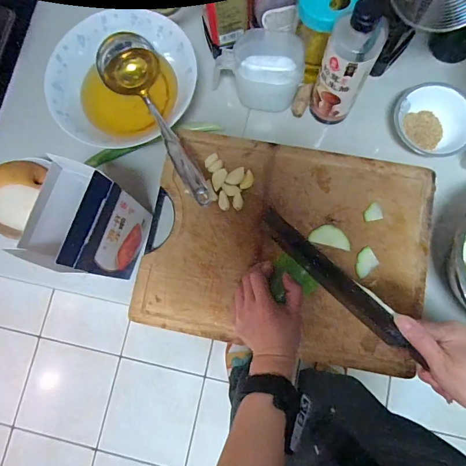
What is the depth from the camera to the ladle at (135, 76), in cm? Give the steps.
Edges: (97, 51), (212, 198)
True span parallel to the image plane ≈ 26.9 cm
Span in the image = √((212 - 97)² + (198 - 51)²) = 187 px
Focal length ≈ 360 px
Distance = focal length · true span / span in the image = 360 · 26.9 / 187 = 51.8 cm
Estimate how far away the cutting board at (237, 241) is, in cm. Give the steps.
Edges: (140, 259), (423, 306)
True span parallel to the image plane ≈ 42.1 cm
Span in the image = √((423 - 140)² + (306 - 259)²) = 287 px
Distance = focal length · true span / span in the image = 360 · 42.1 / 287 = 52.8 cm
